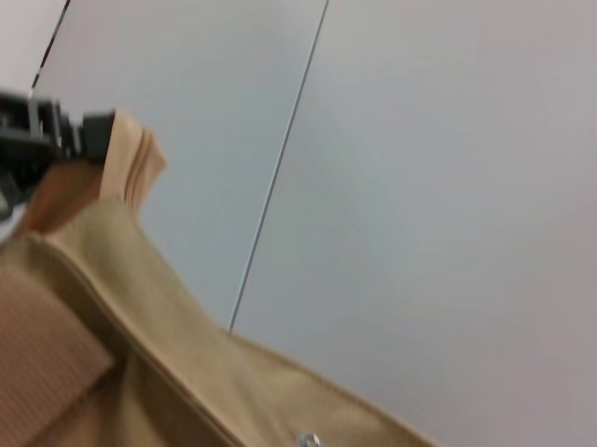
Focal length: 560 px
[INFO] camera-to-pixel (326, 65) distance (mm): 563
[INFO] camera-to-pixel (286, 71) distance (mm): 574
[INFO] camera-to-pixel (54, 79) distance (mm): 660
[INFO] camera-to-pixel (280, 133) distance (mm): 555
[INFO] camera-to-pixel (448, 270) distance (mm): 462
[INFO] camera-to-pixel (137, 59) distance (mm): 632
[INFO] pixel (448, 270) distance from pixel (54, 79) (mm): 497
